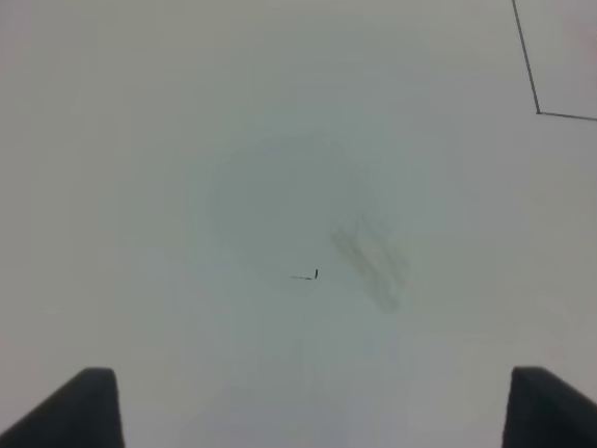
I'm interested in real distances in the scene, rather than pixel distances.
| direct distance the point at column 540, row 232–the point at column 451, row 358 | 5.2 inches. |
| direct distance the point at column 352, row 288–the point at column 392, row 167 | 4.7 inches. |
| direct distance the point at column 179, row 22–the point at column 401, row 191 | 10.6 inches. |
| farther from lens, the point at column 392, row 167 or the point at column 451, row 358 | The point at column 392, row 167. |
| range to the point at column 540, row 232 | 18.0 inches. |
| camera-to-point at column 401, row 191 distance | 18.6 inches. |
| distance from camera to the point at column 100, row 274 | 15.9 inches. |
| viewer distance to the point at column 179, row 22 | 23.0 inches. |
